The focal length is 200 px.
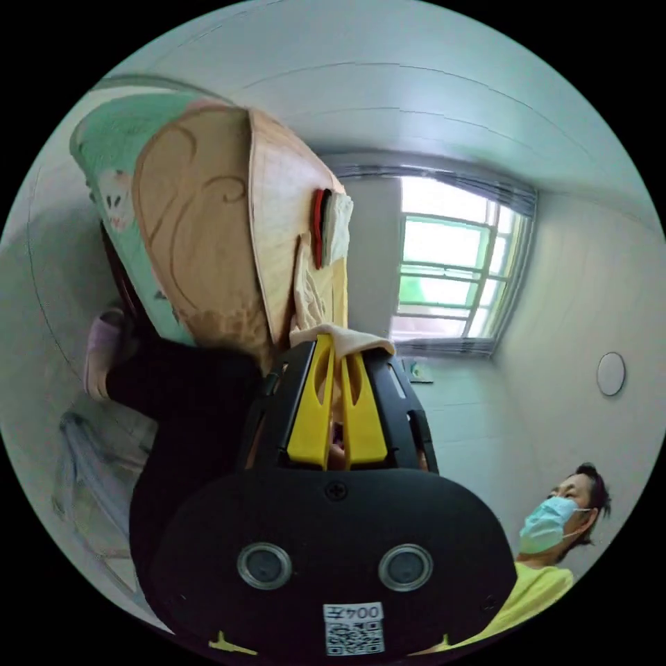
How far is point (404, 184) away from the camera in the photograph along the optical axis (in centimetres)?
196.1

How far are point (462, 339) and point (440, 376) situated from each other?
80.6cm

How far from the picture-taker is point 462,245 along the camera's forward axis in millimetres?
2314

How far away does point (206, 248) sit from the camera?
279 millimetres

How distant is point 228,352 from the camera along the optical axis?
41.9 centimetres

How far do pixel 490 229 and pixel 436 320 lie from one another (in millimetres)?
1744

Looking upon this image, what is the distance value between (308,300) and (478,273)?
3054 mm

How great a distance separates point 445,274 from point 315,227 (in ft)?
8.66

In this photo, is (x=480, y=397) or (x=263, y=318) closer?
(x=263, y=318)

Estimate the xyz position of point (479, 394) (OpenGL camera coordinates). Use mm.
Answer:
(2322, -880, -2579)

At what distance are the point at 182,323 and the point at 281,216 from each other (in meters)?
0.36

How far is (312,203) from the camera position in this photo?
0.65 meters

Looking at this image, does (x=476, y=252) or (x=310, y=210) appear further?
(x=476, y=252)

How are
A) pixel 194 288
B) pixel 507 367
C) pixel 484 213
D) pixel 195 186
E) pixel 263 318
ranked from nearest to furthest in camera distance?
pixel 195 186 → pixel 194 288 → pixel 263 318 → pixel 484 213 → pixel 507 367

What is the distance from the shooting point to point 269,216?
38.2 centimetres

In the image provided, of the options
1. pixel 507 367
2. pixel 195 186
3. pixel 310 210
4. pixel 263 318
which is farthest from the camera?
pixel 507 367

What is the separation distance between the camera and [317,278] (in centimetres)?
89.0

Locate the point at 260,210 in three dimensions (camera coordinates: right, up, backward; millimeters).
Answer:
(-153, 265, -335)

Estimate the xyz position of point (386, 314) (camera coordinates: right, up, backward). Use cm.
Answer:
(82.4, 40.4, -307.7)

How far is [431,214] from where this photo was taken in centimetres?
213.0

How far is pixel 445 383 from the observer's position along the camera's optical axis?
2.84 meters

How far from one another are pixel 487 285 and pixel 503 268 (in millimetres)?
423

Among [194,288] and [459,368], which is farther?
[459,368]
